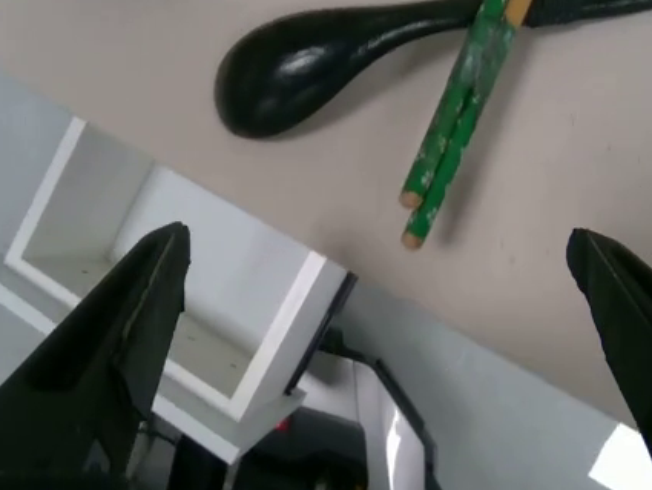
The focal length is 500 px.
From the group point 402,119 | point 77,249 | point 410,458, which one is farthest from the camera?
point 410,458

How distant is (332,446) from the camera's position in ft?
2.675

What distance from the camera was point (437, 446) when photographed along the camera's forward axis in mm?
924

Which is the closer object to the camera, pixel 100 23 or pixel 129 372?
pixel 129 372

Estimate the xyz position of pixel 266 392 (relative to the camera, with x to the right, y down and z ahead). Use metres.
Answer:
(-0.069, 0.172, 0.584)

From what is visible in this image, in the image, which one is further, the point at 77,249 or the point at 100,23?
the point at 77,249

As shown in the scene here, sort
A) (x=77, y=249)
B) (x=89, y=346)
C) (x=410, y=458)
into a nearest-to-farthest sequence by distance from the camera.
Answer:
(x=89, y=346) < (x=77, y=249) < (x=410, y=458)

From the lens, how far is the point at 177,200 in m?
0.673

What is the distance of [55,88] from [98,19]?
3.8 cm

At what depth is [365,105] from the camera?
0.208 metres

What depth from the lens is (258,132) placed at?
20.5 centimetres

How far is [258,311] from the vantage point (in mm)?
632

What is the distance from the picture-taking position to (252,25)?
223 mm

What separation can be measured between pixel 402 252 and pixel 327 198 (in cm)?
3.8

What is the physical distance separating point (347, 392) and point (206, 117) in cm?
65.5

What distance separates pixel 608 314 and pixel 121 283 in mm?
99

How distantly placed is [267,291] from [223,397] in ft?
0.485

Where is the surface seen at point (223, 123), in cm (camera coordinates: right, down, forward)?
(-4.1, -4.9, 20.7)

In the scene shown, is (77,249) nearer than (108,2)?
No

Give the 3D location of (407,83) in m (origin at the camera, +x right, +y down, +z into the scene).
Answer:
(0.033, -0.066, 0.205)

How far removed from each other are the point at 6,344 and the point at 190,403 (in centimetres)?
98.2

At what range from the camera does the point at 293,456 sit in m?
0.840

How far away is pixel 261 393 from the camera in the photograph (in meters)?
0.572
